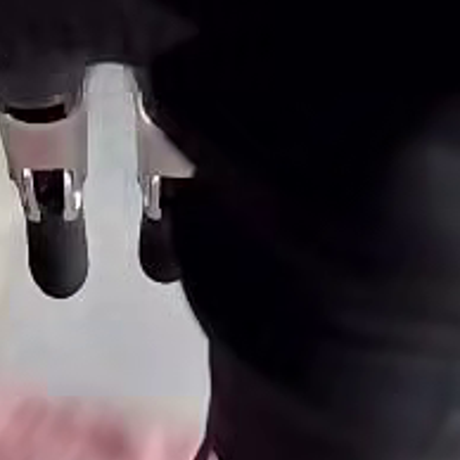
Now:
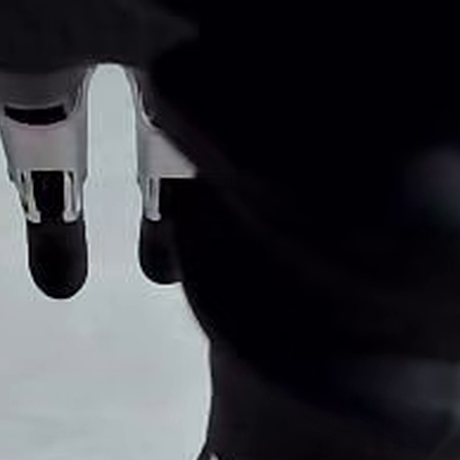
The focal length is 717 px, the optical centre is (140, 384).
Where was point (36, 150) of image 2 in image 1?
on the gripper
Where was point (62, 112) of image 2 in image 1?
on the gripper
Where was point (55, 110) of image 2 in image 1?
on the gripper
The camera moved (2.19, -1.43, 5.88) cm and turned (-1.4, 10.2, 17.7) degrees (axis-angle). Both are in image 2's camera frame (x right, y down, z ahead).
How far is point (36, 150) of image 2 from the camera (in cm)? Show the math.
In image 1: it moves with the camera, so can't triangulate
Depth by eye ≈ 14.9 cm
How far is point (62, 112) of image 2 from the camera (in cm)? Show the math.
In image 1: it moves with the camera, so can't triangulate
Depth by eye ≈ 13.8 cm
